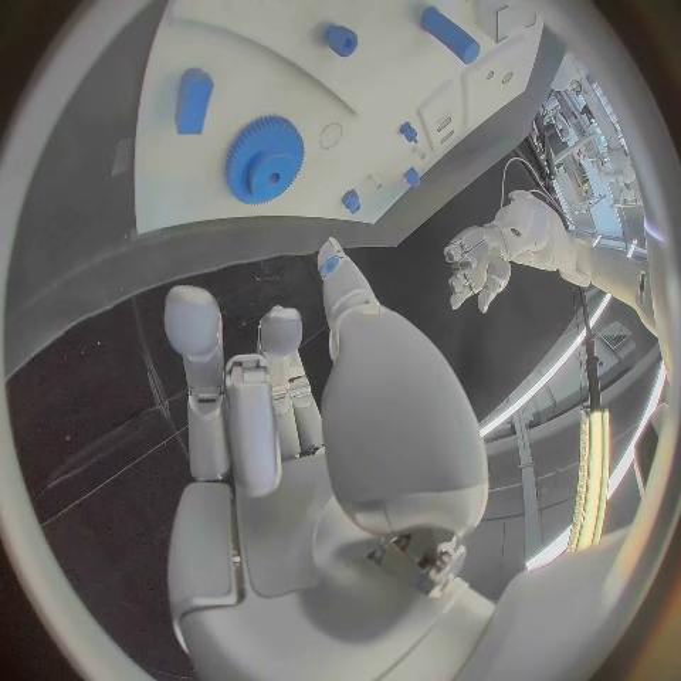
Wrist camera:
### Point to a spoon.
I can't see the spoon here.

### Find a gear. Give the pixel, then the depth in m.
[264, 158], 0.100 metres

